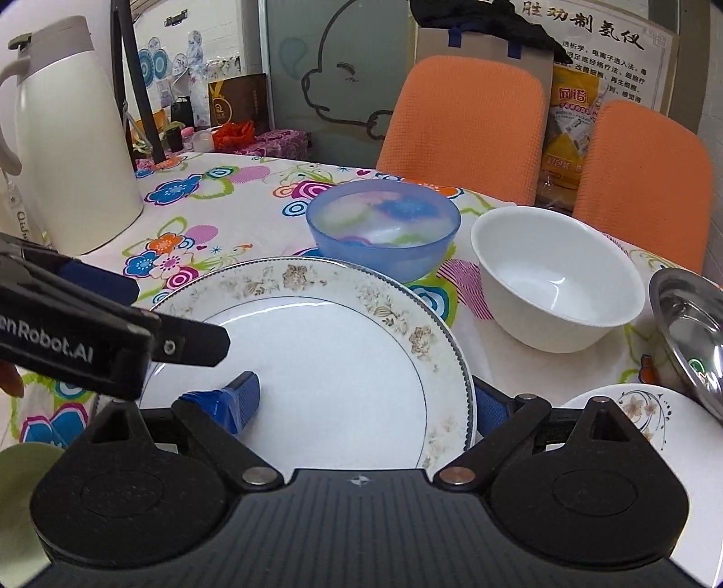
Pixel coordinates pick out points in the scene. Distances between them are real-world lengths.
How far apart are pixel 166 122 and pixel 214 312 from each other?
1.963 meters

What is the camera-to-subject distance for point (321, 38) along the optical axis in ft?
3.663

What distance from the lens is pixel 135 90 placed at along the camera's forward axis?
0.404 meters

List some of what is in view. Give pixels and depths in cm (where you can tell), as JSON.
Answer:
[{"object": "pale green plate", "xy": [22, 474]}, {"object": "translucent blue bowl", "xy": [384, 230], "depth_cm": 27.3}, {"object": "wall poster", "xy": [601, 40]}, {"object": "white bowl", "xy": [556, 281], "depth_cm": 21.5}, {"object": "white thermos jug", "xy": [68, 149]}, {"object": "flower motif", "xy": [633, 407], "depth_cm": 12.2}]

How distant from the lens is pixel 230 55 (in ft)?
4.384

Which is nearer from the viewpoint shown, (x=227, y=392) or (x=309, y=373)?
(x=227, y=392)

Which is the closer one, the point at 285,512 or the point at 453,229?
the point at 285,512

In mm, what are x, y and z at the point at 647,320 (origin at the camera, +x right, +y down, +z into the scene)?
(224, 20, 193)

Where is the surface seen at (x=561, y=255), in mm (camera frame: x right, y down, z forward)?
(144, -28, 212)

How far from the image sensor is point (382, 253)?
7.29 inches

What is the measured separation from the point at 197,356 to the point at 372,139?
55.30 inches

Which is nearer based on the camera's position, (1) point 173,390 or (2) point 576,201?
(1) point 173,390

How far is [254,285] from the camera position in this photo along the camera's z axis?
0.642 ft

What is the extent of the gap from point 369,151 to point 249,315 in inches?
53.54

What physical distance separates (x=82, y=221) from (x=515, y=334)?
394 mm

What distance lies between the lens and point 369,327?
0.589 feet

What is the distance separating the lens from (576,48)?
70.8 cm

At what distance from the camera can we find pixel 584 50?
694mm
